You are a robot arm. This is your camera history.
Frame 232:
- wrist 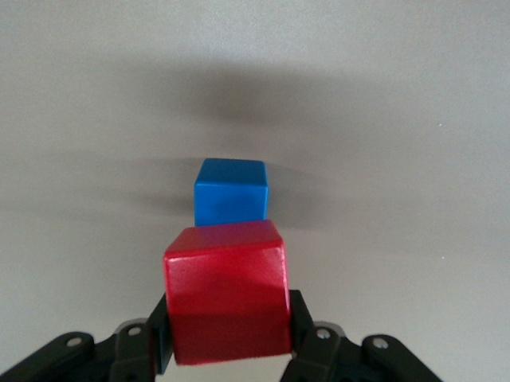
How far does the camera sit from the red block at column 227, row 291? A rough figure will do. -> Approximately 13 centimeters.
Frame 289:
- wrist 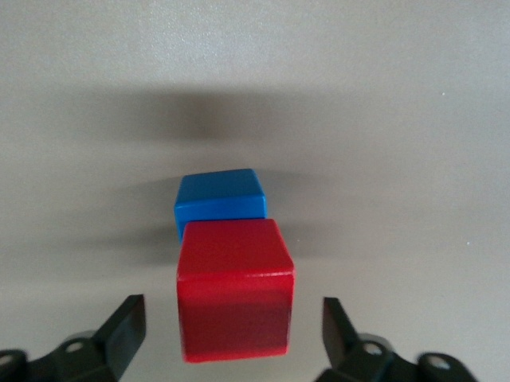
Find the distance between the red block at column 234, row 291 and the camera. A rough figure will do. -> I'd say 13 centimeters.
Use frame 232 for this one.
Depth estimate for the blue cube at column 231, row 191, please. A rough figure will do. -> About 21 centimeters from the camera.
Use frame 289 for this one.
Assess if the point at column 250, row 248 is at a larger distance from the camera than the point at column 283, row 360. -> no
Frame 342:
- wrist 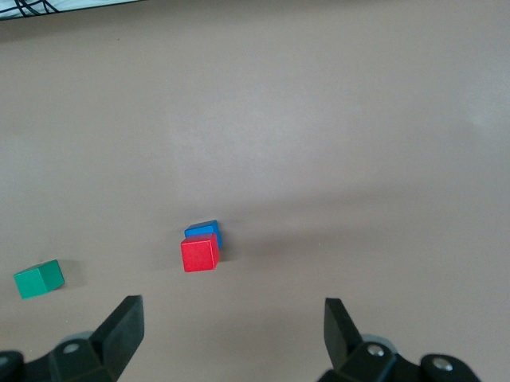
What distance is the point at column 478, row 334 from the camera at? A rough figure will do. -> That's 58 centimeters.
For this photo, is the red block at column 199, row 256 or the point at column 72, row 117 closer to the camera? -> Going with the red block at column 199, row 256.
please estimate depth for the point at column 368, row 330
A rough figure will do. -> I'd say 58 centimeters.
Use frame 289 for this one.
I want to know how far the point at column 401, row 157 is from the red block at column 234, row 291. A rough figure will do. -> Best guess: 16 centimeters.
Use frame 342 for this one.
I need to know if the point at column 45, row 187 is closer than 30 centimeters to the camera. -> no
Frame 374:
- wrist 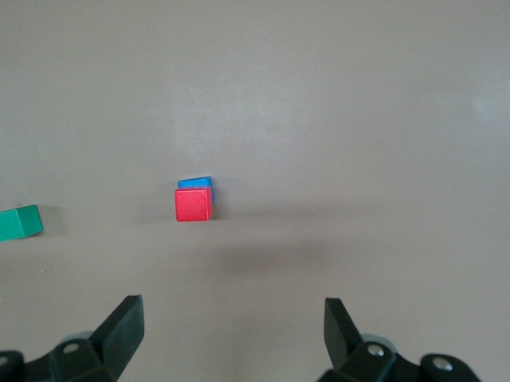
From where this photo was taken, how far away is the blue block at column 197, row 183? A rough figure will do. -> 51 centimeters, roughly.
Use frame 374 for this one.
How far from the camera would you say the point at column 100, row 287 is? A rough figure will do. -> About 58 centimeters.
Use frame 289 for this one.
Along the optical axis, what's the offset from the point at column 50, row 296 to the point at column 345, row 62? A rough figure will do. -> -3 centimeters, approximately.
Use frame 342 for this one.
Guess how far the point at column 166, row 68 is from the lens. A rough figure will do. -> I'd say 55 centimeters.
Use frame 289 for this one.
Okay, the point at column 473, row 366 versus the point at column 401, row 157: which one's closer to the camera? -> That would be the point at column 401, row 157.
